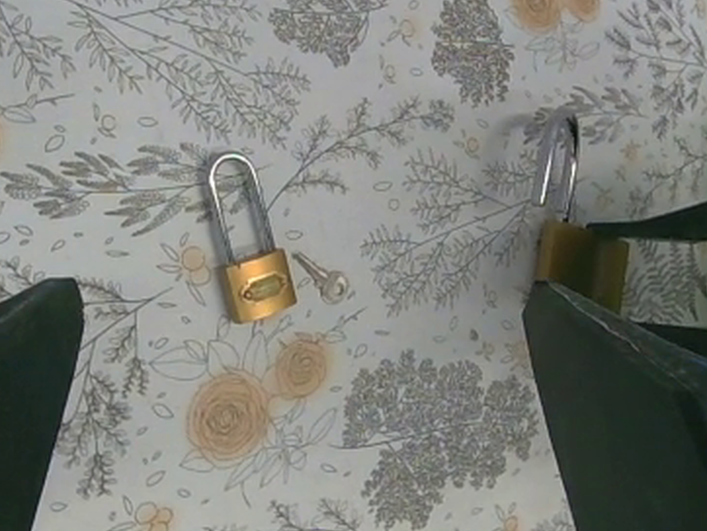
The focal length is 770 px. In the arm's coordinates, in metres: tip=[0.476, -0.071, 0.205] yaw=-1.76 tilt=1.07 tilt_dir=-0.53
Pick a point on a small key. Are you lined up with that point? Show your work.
Small key: at (332, 282)
Spot straight below the gripper: (70, 287)
Offset right in the picture ≈ 0.123 m
Offset up in the picture ≈ 0.002 m
Picture right, in the arm's axes = (cos(yaw), sin(yaw)) = (cos(-1.76), sin(-1.76)) = (-0.188, -0.982)
Picture up, in the arm's axes = (-sin(yaw), cos(yaw)) = (0.982, -0.188)
Move = offset right × picture right + offset up × picture up = 0.123 × (-0.188, -0.982) + 0.002 × (0.982, -0.188) = (-0.021, -0.121) m
Goal = tip + move = (0.476, -0.071) + (-0.021, -0.121) = (0.455, -0.192) m
Length of the move = √((-0.021)² + (-0.121)²) = 0.123 m
Lined up (within 0.02 m)? 0.123 ≥ 0.02, so no
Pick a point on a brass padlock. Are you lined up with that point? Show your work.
Brass padlock: at (258, 282)
Spot straight below the gripper: (70, 287)
Offset right in the picture ≈ 0.078 m
Offset up in the picture ≈ 0.003 m
Picture right, in the arm's axes = (cos(yaw), sin(yaw)) = (cos(-1.76), sin(-1.76)) = (-0.188, -0.982)
Picture up, in the arm's axes = (-sin(yaw), cos(yaw)) = (0.982, -0.188)
Move = offset right × picture right + offset up × picture up = 0.078 × (-0.188, -0.982) + 0.003 × (0.982, -0.188) = (-0.012, -0.077) m
Goal = tip + move = (0.476, -0.071) + (-0.012, -0.077) = (0.464, -0.148) m
Length of the move = √((-0.012)² + (-0.077)²) = 0.078 m
Lined up (within 0.02 m)? 0.078 ≥ 0.02, so no
